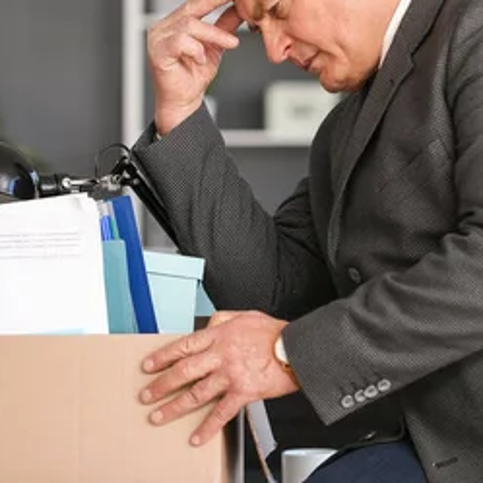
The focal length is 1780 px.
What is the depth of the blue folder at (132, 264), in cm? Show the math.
Opposite edges: (120, 195), (148, 333)
Physical size ≈ 16.1 cm
Size in the image = sqrt((148 - 120)^2 + (333 - 195)^2) = 141 px
Distance = focal length * physical size / size in the image = 1780 * 16.1 / 141 = 203.2 cm
